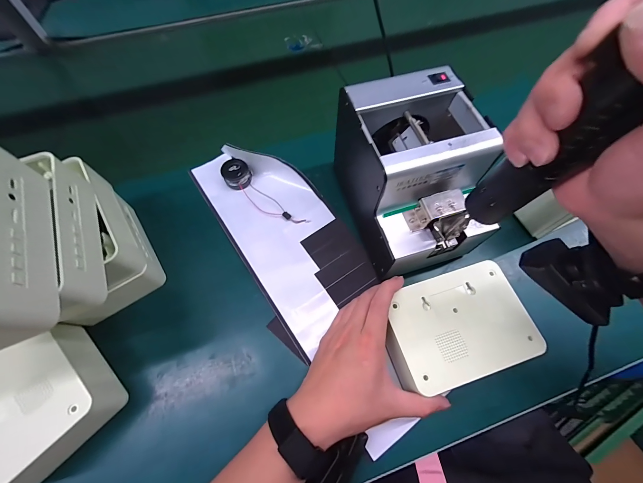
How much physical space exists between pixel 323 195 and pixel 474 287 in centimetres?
22.5

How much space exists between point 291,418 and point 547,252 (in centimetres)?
25.3

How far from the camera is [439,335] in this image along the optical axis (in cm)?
28.0

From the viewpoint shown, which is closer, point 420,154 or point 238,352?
point 420,154

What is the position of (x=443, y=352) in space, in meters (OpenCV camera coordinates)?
(0.119, 0.108, 0.273)

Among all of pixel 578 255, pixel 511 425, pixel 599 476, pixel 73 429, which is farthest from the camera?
pixel 599 476

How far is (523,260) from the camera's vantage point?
0.762ft

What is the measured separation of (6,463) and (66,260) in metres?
0.183

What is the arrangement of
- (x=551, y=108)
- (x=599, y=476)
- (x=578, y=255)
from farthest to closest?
(x=599, y=476) → (x=578, y=255) → (x=551, y=108)

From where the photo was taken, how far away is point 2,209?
0.616 feet

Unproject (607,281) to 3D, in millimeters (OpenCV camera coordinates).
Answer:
(194, 27, 190)

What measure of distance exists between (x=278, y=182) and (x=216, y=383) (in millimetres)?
269

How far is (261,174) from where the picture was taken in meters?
0.417

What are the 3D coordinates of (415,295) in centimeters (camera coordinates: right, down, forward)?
(10.0, 5.7, 29.7)

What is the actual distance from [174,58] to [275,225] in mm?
494

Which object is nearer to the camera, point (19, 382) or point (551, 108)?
point (551, 108)

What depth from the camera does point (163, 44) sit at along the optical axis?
1.962 feet

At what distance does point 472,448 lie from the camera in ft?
1.182

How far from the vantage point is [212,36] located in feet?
2.023

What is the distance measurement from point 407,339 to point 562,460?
0.279m

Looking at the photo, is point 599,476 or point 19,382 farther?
point 599,476

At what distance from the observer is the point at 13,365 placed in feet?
0.848

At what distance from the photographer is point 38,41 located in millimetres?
542
